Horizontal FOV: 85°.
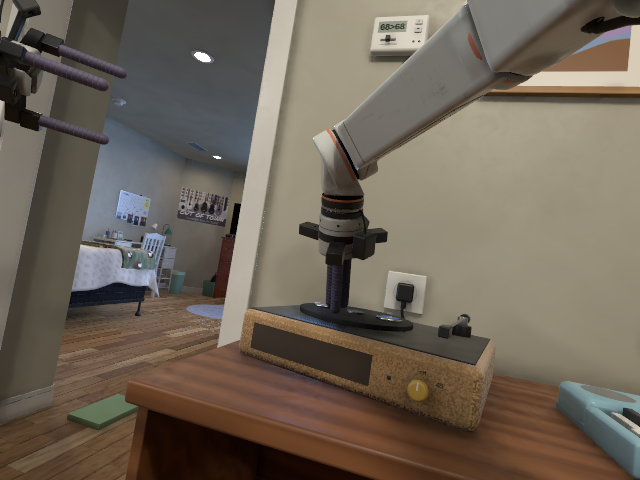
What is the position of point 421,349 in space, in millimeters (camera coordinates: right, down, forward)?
(128, 138, 439)

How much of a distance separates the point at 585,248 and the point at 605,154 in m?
0.195

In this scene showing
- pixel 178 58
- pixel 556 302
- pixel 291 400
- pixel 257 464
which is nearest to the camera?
pixel 291 400

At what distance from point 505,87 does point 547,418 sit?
1.500ft

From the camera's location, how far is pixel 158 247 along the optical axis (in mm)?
5262

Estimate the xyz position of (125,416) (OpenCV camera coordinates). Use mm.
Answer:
(-952, 864, 1706)

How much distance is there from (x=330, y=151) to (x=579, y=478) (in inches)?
17.05

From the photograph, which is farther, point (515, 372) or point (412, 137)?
point (515, 372)

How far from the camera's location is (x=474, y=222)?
2.466ft

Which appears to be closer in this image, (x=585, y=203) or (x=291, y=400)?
(x=291, y=400)

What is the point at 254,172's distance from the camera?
88.5 centimetres

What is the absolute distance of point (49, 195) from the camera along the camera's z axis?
5.220 ft

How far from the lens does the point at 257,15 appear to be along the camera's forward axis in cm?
230.1

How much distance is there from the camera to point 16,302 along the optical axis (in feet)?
4.969

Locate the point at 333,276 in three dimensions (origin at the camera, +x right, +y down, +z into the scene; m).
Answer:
(0.021, 0.057, 0.548)

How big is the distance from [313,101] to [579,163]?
0.603 meters

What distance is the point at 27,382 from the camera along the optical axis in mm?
1602

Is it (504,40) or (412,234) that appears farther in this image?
(412,234)

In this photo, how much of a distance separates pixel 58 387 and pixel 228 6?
2495 mm

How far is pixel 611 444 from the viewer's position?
38.5cm

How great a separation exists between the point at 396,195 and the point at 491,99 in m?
0.292

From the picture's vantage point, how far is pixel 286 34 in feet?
2.963

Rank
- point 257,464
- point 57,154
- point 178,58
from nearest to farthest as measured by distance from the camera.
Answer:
point 257,464, point 57,154, point 178,58
